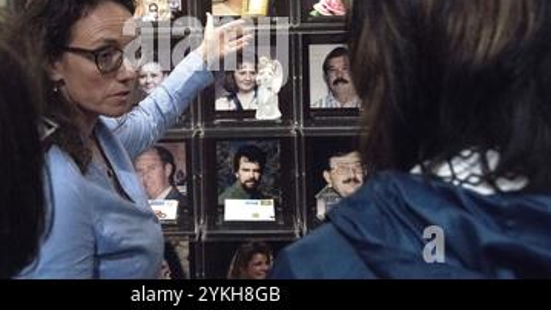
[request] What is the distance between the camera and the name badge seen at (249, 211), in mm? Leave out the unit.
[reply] 2684
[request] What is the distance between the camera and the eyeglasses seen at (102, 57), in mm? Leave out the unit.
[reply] 2131
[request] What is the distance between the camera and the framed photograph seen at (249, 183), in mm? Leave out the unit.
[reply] 2699
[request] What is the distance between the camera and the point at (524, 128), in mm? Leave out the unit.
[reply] 1532
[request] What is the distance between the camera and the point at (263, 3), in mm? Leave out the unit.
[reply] 2672
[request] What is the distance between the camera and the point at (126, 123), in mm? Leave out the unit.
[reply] 2359
